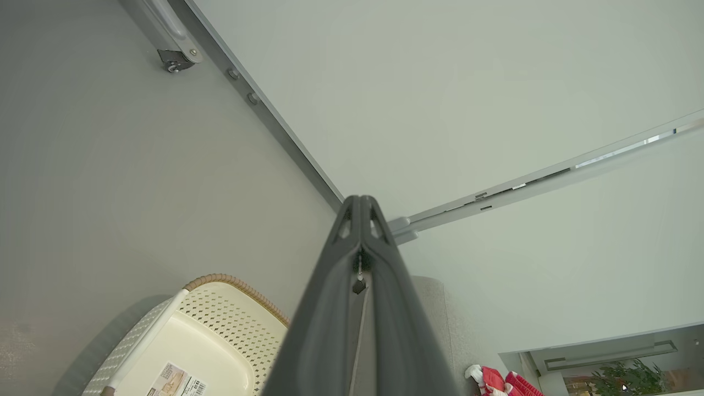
Input: Measure how far the surface at (566,262) and the surface at (294,288) are from each other. I need it in m. Digits only.
Output: 0.934
Input: Where along the depth axis is the surface at (384,134), counting from the camera, in m? Digits only.
Output: 0.769
Input: How far apart are the surface at (579,357) and the surface at (571,19) in real space, point to point, in m? Digits only.
Output: 5.107
Input: Work out how far the surface at (294,288) is from the camera's viewpoint. I need it in m. Digits only.
Output: 0.693
Input: How far are the surface at (595,83) and the surface at (609,216) from each other, in m? Digits only.
Output: 0.446
Input: I'd like to know how much farther the surface at (566,262) is than the surface at (571,19) from where the camera is. I need it in m. Digits only.
Output: 0.387
Input: Which of the surface at (595,83) and the surface at (609,216) is the camera farther from?
Output: surface at (609,216)
Input: Range to the surface at (579,357), in m? Digits only.
Output: 3.723
